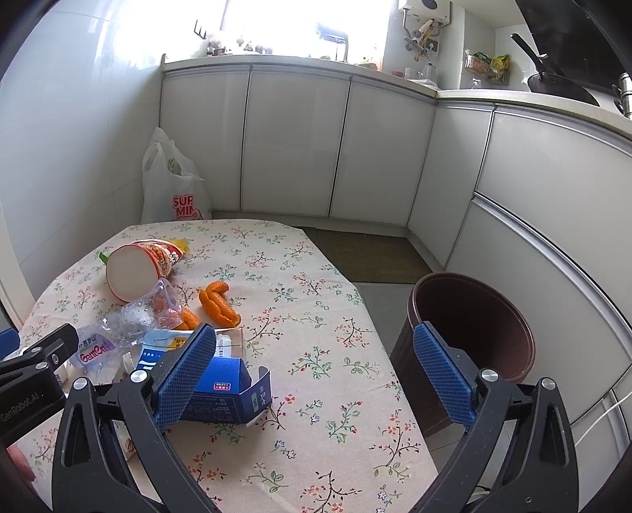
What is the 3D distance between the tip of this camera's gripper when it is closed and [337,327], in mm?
201

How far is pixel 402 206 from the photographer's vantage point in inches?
43.22

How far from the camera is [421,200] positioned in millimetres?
1016

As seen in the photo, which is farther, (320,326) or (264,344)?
(320,326)

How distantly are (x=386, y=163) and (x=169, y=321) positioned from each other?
1021 millimetres

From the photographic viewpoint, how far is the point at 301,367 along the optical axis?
25.9 centimetres

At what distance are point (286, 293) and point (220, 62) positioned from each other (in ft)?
3.194

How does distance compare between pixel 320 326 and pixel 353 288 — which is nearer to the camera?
pixel 320 326

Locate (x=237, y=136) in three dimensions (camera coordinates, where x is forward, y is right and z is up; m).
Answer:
(0.873, -0.317, 0.510)

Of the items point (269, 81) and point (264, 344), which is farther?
point (269, 81)

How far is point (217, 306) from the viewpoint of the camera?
290mm

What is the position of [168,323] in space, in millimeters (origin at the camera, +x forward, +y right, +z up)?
(215, -152, -65)

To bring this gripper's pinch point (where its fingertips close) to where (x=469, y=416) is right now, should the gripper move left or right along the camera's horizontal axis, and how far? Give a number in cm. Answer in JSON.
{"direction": "right", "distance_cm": 4.8}

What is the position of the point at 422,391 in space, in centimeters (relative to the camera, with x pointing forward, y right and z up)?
(31.3, 16.6, -20.2)

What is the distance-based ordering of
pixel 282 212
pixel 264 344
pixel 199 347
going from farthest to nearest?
pixel 282 212 > pixel 264 344 > pixel 199 347

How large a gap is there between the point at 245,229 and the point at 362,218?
0.718 meters

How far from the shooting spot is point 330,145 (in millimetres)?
929

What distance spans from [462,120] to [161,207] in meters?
1.180

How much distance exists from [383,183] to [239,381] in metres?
1.035

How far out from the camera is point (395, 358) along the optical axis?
1.262ft

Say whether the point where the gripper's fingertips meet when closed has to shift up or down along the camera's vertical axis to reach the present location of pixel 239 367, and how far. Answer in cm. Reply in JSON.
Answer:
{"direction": "down", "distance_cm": 5.6}

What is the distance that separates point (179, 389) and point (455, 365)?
0.326 ft

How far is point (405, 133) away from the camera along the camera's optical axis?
910 mm

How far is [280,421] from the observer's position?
0.199 meters

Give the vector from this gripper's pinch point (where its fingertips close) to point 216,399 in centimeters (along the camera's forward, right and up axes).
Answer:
(3.5, -8.2, -7.7)

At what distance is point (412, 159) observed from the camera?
975 millimetres

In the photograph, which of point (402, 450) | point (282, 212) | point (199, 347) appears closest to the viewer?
point (199, 347)
